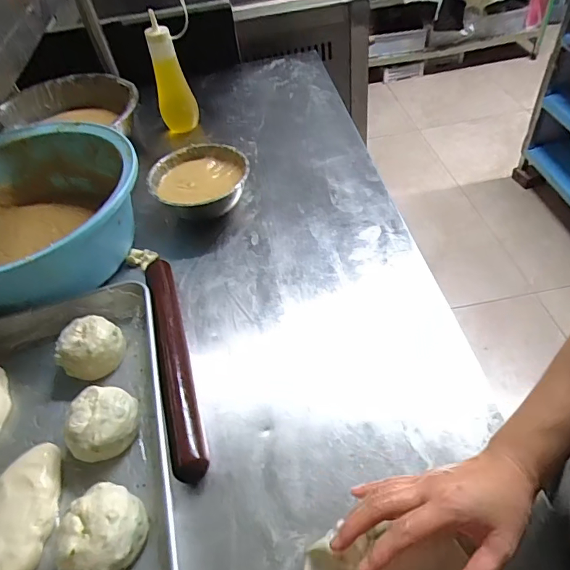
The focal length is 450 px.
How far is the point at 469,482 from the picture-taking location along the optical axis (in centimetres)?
35.8

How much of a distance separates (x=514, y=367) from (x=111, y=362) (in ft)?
4.279

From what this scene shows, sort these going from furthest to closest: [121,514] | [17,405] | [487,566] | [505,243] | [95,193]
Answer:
1. [505,243]
2. [95,193]
3. [17,405]
4. [121,514]
5. [487,566]

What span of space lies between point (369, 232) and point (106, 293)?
0.402m

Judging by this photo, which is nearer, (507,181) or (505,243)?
(505,243)

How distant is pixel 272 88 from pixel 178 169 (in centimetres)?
44.8

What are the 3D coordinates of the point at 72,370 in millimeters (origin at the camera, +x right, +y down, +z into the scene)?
(-268, 108, 565)

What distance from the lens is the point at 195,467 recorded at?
0.458 m

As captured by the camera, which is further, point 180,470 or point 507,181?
point 507,181

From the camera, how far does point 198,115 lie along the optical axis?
1.038 metres

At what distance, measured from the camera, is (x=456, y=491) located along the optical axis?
0.351 meters

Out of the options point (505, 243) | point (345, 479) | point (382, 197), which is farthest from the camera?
point (505, 243)

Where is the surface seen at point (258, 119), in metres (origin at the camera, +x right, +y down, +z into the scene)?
(-0.058, -0.369, 0.998)

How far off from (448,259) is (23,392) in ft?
5.576

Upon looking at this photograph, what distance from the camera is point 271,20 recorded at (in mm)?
1193

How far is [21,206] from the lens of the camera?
33.01 inches

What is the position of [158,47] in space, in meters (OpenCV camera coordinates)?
(-0.255, -0.477, 0.900)

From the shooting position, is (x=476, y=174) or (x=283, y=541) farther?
(x=476, y=174)

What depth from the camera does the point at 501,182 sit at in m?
2.078

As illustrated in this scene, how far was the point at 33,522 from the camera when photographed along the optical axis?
1.474 feet

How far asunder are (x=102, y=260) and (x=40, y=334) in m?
0.134

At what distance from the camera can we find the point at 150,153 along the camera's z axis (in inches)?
45.79

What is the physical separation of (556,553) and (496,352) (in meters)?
1.180
